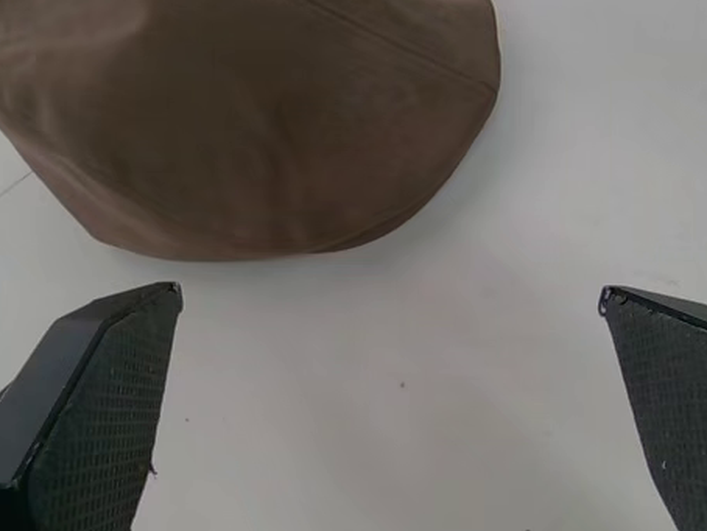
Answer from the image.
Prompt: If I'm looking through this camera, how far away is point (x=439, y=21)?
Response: ~0.245 meters

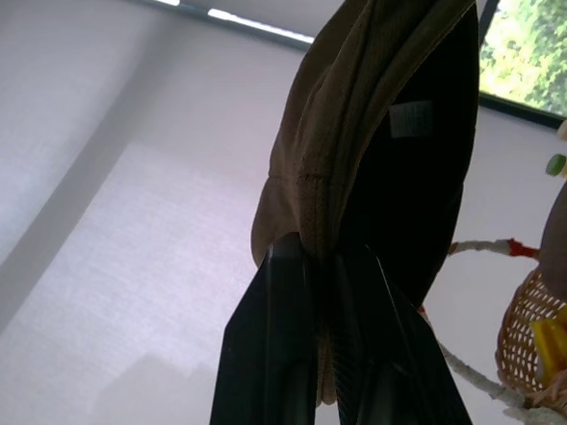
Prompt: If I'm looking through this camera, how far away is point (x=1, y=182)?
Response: ~0.889 meters

